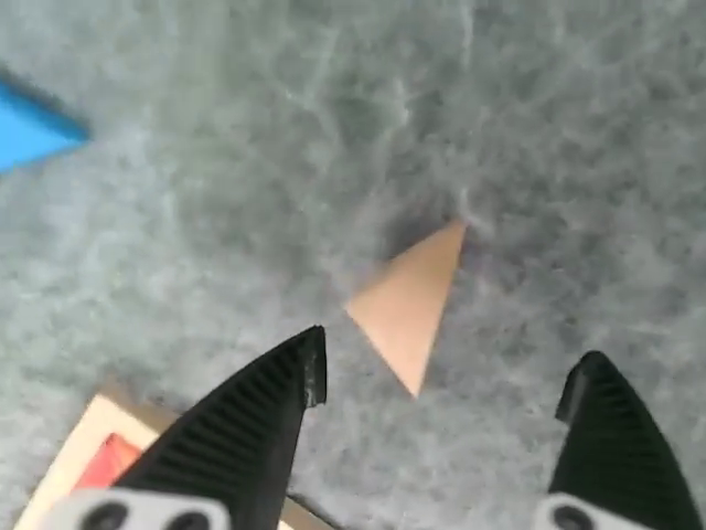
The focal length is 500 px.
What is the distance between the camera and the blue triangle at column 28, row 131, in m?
0.127 metres.
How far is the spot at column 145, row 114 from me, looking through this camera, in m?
0.127 metres.
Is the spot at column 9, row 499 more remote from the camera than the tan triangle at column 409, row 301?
Yes.
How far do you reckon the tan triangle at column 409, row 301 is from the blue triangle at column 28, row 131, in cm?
10.7 centimetres.
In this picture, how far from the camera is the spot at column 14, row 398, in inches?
6.6 inches.
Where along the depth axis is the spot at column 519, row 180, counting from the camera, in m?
0.115 metres.
